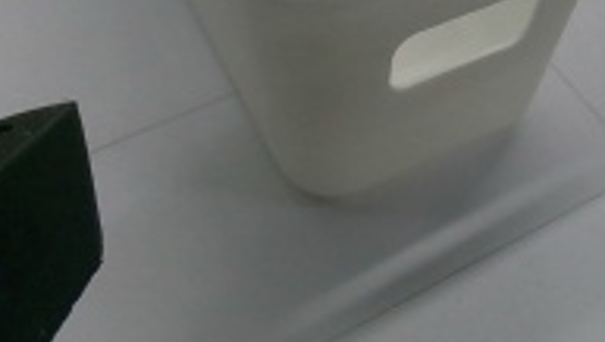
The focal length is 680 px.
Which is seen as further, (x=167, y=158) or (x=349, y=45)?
(x=167, y=158)

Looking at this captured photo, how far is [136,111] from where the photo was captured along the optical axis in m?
0.24

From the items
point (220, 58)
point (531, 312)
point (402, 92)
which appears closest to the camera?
point (402, 92)

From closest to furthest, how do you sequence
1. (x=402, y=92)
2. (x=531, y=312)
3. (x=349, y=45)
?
(x=349, y=45) → (x=402, y=92) → (x=531, y=312)

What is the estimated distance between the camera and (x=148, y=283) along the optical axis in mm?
202

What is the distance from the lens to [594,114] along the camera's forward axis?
0.22 meters

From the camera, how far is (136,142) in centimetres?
22.9

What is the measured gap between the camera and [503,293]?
19.2 cm

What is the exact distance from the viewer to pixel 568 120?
0.22m

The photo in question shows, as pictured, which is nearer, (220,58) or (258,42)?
(258,42)

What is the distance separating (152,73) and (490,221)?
12.7cm

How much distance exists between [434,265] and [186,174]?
0.08 metres

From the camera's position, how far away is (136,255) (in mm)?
207

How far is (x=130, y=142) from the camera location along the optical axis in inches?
9.03

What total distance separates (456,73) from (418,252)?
0.188 ft

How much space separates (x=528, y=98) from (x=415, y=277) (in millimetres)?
66

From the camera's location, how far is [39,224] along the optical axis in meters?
0.08

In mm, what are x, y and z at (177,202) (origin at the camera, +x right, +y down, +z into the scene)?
(-38, 10, 216)

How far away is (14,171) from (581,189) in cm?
17.6

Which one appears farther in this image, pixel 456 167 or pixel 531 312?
pixel 456 167

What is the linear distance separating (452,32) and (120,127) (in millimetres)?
119

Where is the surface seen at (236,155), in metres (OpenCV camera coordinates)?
(-0.021, -0.005, 0.224)

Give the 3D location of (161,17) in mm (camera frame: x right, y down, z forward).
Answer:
(-51, -56, 258)
